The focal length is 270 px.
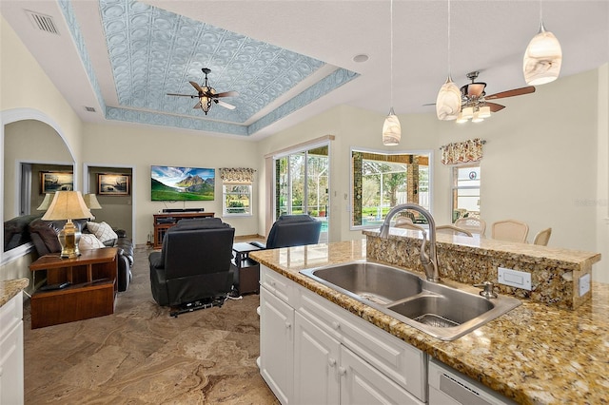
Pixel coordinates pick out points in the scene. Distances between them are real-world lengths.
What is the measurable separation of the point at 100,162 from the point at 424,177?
7.17 m

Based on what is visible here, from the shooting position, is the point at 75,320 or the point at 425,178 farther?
the point at 425,178

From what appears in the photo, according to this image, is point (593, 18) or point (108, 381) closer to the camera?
point (108, 381)

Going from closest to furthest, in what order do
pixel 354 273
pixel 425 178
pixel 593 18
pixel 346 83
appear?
pixel 354 273
pixel 593 18
pixel 346 83
pixel 425 178

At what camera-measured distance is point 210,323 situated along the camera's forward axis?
2721mm

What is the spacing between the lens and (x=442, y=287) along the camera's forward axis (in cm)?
128

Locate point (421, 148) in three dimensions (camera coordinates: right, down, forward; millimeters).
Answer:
(2375, -1095, 5582)

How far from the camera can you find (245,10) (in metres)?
2.49

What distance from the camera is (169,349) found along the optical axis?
2.29 meters

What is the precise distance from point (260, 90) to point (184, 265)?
398 centimetres

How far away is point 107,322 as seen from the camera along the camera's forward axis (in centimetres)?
275

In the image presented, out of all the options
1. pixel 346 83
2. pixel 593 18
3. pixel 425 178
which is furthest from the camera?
pixel 425 178

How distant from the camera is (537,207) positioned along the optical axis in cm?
415

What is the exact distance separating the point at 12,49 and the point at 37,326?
2638mm

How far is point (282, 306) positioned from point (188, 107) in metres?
6.18

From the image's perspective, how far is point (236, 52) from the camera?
4270 millimetres

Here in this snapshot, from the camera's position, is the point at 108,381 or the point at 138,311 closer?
the point at 108,381

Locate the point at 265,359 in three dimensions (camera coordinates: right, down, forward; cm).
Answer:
(-27, 106, 185)

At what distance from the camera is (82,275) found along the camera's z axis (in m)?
3.11

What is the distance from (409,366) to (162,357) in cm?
209

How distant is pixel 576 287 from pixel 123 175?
8265 millimetres

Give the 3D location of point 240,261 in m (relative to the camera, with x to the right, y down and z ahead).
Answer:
(-0.84, 0.78, 3.57)

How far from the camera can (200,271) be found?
9.80 ft
